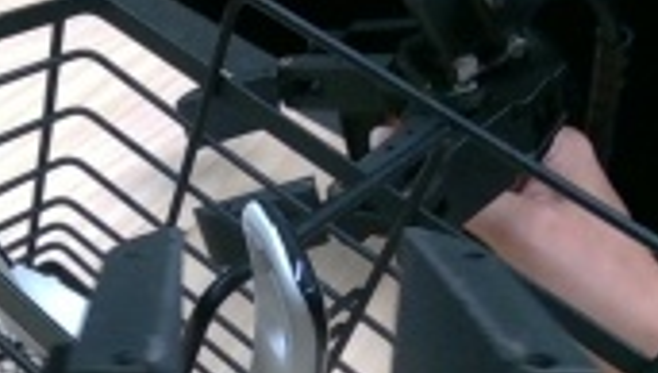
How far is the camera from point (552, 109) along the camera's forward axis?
0.290 m

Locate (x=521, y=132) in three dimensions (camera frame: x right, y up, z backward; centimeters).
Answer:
(6.1, 1.7, -28.2)

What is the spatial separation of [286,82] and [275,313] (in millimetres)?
237

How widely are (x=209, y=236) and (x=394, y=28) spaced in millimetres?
120

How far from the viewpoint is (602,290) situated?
0.989 feet

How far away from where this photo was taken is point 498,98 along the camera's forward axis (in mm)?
280

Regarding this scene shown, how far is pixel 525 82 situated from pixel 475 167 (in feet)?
0.111

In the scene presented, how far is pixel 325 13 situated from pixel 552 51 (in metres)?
1.096

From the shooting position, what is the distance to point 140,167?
36.3 centimetres

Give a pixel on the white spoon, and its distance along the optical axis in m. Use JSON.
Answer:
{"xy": [275, 340], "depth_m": 0.106}

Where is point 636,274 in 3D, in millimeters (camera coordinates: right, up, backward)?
(107, -32, -308)

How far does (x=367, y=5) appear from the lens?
132.2 cm

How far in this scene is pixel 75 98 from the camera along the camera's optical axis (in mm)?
387

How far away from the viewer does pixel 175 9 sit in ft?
4.864

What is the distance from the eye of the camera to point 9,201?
12.65 inches
